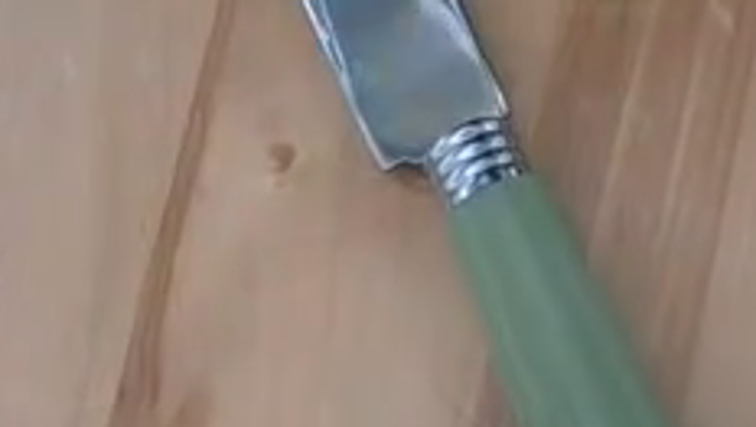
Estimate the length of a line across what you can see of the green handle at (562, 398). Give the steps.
Real size ≈ 1.5 cm
Endpoints: (520, 420), (636, 362)
Size in the image = √((636 − 520)² + (420 − 362)²) = 130 px
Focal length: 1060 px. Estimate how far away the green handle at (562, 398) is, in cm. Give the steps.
Depth = focal length × real size / size in the image = 1060 × 1.5 / 130 = 12.2 cm
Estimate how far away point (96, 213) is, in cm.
14.2
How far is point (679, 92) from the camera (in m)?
0.126
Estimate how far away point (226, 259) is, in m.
0.135
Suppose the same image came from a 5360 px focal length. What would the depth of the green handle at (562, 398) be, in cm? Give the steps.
Depth = focal length × real size / size in the image = 5360 × 1.5 / 130 = 61.8 cm
